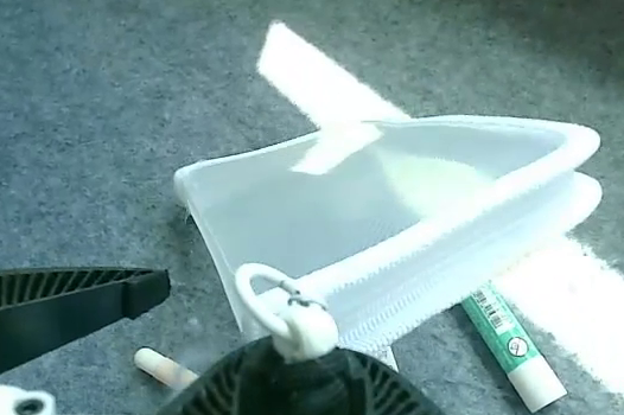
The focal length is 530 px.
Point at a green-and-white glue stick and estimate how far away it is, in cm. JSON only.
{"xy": [529, 371], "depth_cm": 25.9}
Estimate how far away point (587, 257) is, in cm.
30.3
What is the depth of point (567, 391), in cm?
27.0
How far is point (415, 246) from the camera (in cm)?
15.2
